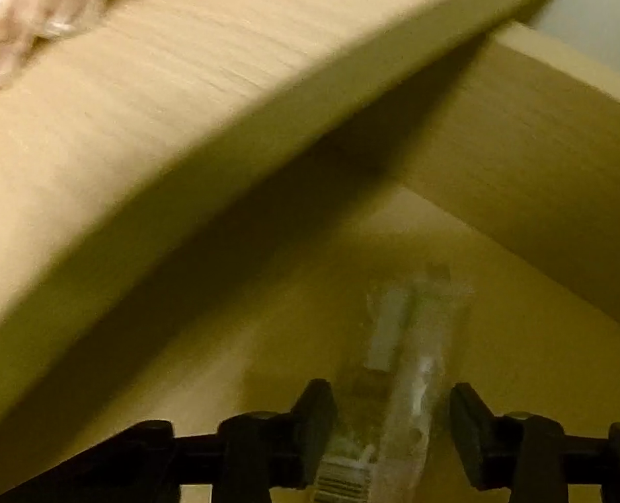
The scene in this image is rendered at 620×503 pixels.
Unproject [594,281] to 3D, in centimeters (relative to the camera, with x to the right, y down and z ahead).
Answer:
(10.6, 1.1, 16.5)

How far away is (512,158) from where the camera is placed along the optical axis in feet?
0.52

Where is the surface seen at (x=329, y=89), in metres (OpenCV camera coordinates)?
(0.003, -0.032, 0.096)

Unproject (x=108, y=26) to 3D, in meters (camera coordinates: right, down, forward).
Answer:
(-0.054, -0.057, 0.112)

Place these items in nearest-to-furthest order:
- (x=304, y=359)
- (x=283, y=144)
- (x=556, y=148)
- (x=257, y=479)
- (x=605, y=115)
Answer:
(x=257, y=479), (x=283, y=144), (x=605, y=115), (x=556, y=148), (x=304, y=359)

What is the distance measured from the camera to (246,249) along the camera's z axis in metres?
0.22

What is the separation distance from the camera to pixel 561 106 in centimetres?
13.0

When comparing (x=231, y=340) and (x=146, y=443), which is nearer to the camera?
(x=146, y=443)

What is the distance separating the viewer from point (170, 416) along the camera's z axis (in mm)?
176

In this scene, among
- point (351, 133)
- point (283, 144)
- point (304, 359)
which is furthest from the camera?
point (351, 133)

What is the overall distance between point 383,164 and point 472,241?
53mm

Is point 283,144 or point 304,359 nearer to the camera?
point 283,144

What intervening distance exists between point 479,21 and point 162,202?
0.10 metres

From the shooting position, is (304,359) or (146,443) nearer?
(146,443)

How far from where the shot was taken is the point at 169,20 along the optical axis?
10.7 cm

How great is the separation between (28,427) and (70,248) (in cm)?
15.4

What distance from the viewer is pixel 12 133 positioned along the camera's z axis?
0.09m

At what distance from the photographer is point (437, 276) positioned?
7.57 inches

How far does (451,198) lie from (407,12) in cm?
11.4

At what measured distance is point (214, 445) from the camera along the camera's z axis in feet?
0.29

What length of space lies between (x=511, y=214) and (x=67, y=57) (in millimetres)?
159

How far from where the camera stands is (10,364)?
0.241ft
